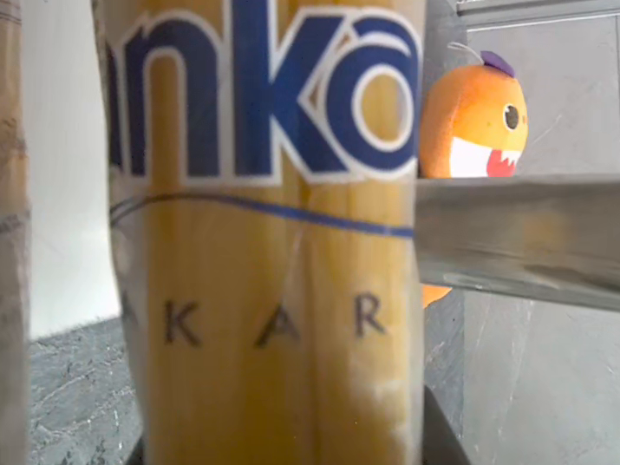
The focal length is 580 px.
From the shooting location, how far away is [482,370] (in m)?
0.798

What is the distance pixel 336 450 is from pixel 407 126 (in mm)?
32

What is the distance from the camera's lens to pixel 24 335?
0.120m

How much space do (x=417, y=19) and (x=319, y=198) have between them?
2.2cm

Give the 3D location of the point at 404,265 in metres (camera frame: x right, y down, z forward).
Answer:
(0.010, 0.003, 0.065)

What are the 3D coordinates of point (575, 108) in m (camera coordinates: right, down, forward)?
(0.340, -0.151, 0.734)

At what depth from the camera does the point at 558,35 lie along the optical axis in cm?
74.1

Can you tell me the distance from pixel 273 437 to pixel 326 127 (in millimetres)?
29

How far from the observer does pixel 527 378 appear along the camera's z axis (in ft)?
2.523

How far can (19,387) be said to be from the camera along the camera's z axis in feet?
0.386

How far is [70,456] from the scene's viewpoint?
0.806ft

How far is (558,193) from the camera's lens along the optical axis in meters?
0.162

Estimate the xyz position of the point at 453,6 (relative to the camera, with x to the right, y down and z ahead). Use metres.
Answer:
(0.182, -0.268, 0.697)

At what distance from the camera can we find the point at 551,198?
163 mm

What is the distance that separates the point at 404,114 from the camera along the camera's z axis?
0.062 m

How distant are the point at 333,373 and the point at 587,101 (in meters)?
0.770

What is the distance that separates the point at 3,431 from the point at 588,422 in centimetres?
74.6

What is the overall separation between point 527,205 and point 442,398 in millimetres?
540
